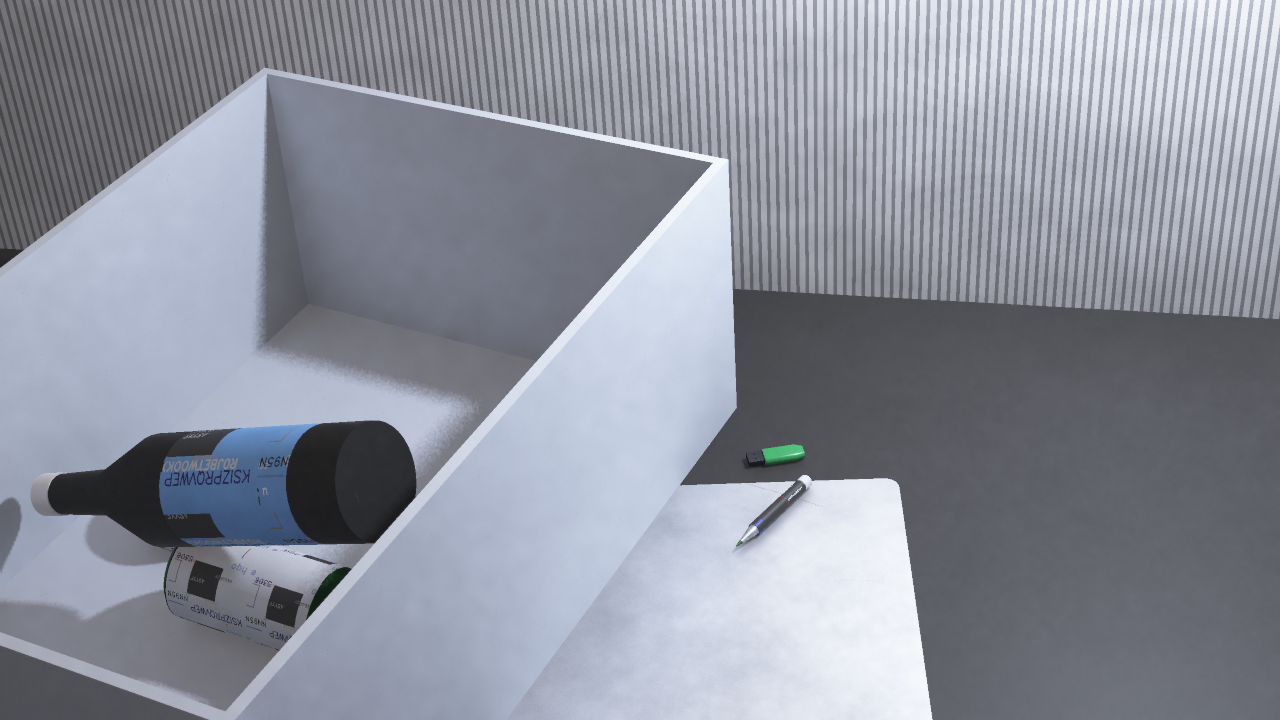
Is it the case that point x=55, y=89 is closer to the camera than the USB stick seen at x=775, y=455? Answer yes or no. No
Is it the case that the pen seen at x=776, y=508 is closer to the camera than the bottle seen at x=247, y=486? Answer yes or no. No
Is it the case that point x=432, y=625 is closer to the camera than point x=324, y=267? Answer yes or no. Yes
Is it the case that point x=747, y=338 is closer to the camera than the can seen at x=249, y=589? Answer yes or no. No
